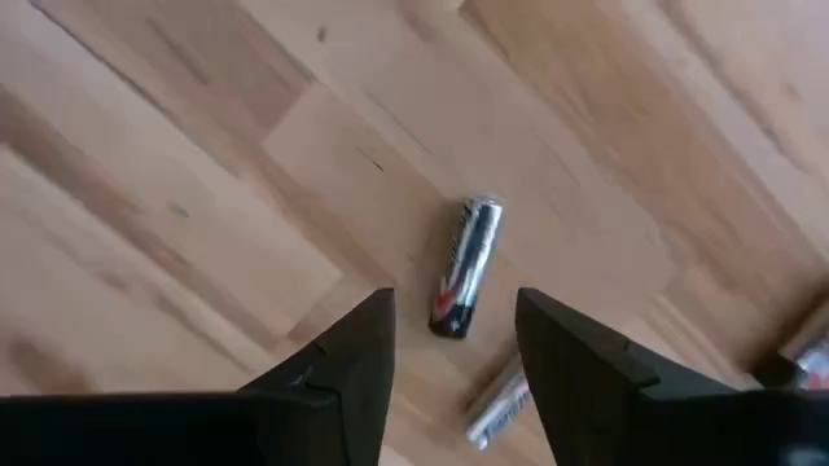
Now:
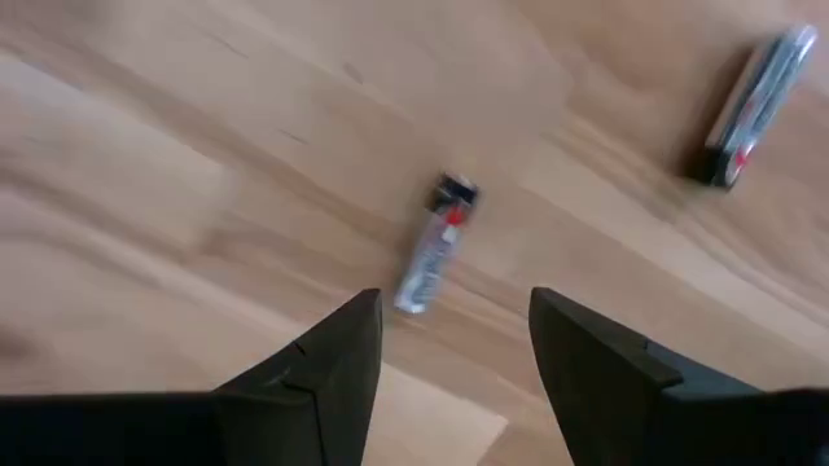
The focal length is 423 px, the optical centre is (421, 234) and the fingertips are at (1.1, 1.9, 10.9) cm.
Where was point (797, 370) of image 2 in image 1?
out of view
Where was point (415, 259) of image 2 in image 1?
[499, 396]
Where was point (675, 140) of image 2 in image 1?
[751, 337]
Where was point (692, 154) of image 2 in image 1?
[763, 355]
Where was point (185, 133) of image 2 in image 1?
[312, 232]
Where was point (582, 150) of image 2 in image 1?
[665, 328]
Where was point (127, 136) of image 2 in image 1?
[257, 222]
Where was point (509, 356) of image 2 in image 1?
out of view
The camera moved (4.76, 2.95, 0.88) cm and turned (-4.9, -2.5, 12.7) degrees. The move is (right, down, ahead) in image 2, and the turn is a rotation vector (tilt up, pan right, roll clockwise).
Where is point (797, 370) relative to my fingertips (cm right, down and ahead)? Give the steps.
Match in image 1: out of view, so can't triangulate
Estimated depth ~ 17.7 cm
Right of the camera ~ 15.9 cm
Down from the camera ~ 5.8 cm
From the fingertips = (right, down, depth) - fingertips = (15.9, 5.8, 17.7) - (1.1, 1.9, 10.9) = (14.8, 3.9, 6.8) cm
Between the fingers? no
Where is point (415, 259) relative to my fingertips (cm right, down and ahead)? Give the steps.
Match in image 1: (499, 396)
Lens distortion: small
Corrected for the turn = (499, 396) rotated by (4.9, 2.5, -12.7) degrees = (545, 335)
Parallax in x = 545 - 415 = 130 px
Pixels from centre = 545 - 421 = 124 px
Depth = (focal length * move right - pixels from centre * move ahead) / parallax = (423 * 4.76 - 124 * 0.88) / 130 = (2013.48 - 109.12) / 130 = 1904.36 / 130 = 14.6 cm
Right of the camera = (x - centre x) * depth / focal length = (415 - 421) * 14.6 / 423 = -0.2 cm
Down from the camera = (y - centre y) * depth / focal length = (259 - 234) * 14.6 / 423 = 0.9 cm
From the fingertips = (right, down, depth) - fingertips = (-0.2, 0.9, 14.6) - (1.1, 1.9, 10.9) = (-1.3, -1.0, 3.7) cm
Between the fingers? no
